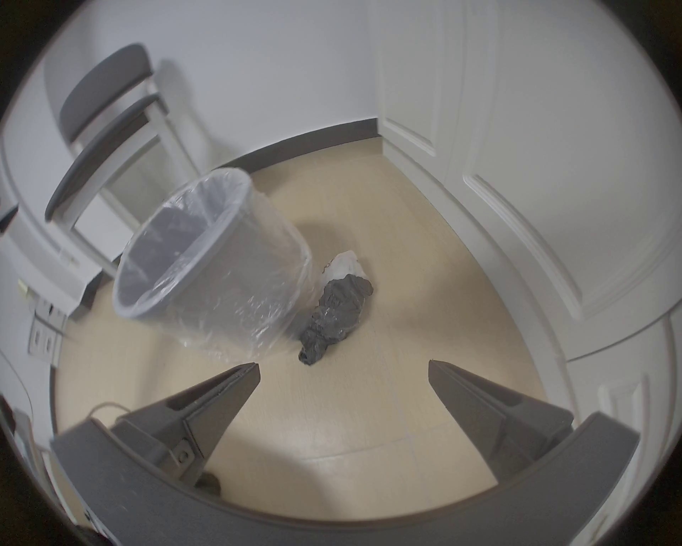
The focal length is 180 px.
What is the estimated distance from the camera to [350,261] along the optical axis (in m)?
0.30

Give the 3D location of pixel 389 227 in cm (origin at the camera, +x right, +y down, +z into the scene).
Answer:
(11.8, -11.3, 43.4)

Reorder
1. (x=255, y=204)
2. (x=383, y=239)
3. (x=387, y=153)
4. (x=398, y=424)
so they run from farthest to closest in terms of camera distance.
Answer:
(x=387, y=153) → (x=383, y=239) → (x=398, y=424) → (x=255, y=204)

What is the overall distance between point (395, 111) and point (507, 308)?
0.56 metres

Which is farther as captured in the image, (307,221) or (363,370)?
(307,221)

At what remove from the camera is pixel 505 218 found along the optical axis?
0.22 meters

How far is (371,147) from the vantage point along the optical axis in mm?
696

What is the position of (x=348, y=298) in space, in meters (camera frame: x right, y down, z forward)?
(0.011, 0.036, 0.270)

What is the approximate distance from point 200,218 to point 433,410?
0.48 metres

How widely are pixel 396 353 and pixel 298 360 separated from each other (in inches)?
6.69

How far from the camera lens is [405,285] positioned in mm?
347

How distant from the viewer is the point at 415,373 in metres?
0.26

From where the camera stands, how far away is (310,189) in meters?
0.57

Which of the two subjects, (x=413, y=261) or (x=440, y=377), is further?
(x=413, y=261)

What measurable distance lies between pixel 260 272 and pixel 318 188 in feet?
1.58

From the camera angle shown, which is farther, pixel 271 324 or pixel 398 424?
pixel 398 424

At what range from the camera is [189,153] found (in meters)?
0.57

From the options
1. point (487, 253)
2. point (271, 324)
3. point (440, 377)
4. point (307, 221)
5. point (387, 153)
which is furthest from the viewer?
point (387, 153)

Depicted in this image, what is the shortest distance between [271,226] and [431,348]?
30.4 centimetres

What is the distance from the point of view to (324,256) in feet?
1.36

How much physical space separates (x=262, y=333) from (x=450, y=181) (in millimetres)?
431

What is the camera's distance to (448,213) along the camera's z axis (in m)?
0.39

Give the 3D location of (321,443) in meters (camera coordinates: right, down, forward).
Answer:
(-0.031, 0.266, 0.224)
